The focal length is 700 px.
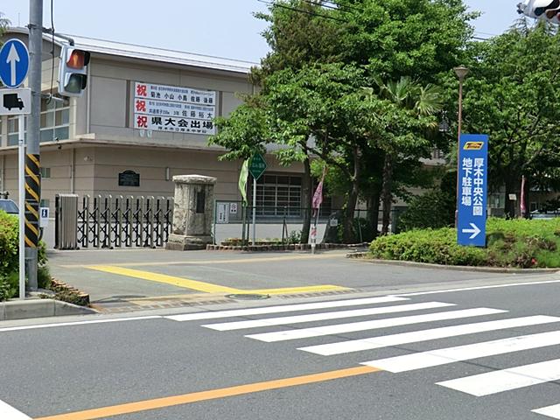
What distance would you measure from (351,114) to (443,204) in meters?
7.05

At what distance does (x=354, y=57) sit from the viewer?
26.8 m

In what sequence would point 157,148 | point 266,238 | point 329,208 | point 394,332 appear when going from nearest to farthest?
point 394,332, point 266,238, point 157,148, point 329,208

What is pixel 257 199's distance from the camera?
44688mm

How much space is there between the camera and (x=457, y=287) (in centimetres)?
1497

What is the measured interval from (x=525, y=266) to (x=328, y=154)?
9461 mm

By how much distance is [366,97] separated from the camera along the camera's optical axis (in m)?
23.5

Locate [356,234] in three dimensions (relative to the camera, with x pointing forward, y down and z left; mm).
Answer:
(27750, 957, -3044)

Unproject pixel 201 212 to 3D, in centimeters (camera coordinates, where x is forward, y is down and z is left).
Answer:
(2431, 8, 273)

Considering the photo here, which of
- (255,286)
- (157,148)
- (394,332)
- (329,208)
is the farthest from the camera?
(329,208)

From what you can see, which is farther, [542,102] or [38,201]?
[542,102]

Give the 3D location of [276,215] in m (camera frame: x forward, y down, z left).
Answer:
(28.81, 0.23, 0.13)

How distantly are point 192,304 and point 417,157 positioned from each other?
18452 mm

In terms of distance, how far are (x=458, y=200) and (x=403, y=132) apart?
15.3 ft

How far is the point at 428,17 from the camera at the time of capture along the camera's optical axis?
1080 inches

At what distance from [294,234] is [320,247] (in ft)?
8.22

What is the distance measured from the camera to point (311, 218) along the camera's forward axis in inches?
1085

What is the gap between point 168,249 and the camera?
24172 mm

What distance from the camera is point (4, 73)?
33.5 feet

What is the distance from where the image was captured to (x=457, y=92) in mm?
26219

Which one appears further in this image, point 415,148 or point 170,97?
point 170,97

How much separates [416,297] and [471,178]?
23.9 feet

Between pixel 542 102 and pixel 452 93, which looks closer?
pixel 452 93
